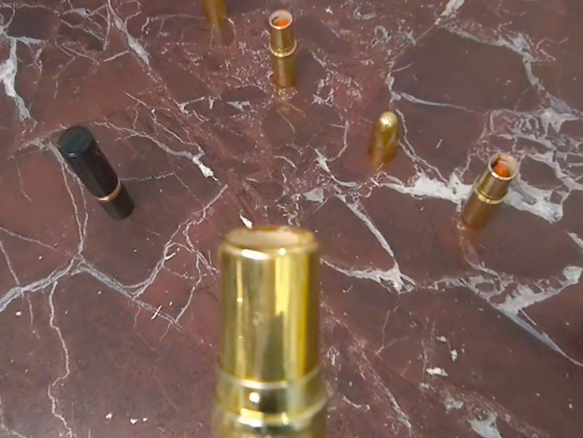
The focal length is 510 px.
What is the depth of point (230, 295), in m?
0.079
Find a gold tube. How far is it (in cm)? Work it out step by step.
Location: (269, 420)
Edges: (213, 427), (324, 431)
Apparent span = sqrt((324 - 213)^2 + (431 - 427)^2) = 111 px
True span: about 1.7 cm
Depth = focal length * true span / apparent span = 510 * 1.7 / 111 = 7.8 cm
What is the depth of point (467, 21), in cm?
40.8
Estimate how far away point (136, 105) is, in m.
0.402
